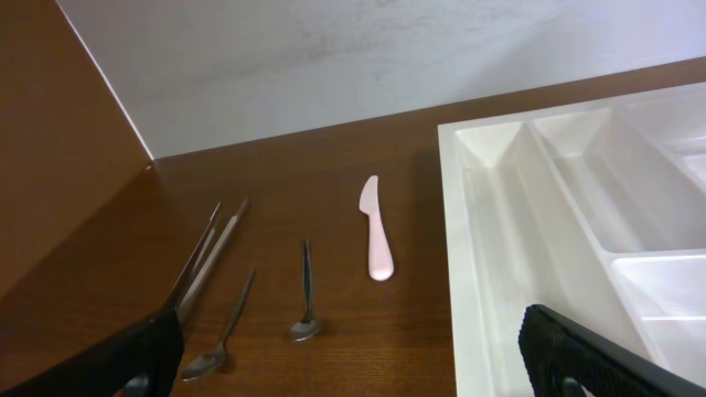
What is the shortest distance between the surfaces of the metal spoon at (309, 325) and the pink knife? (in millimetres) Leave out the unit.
51
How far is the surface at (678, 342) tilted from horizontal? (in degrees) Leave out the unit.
1
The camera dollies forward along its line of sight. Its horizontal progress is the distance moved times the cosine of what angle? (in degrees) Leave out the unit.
34
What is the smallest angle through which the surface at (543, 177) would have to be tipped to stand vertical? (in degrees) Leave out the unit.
7
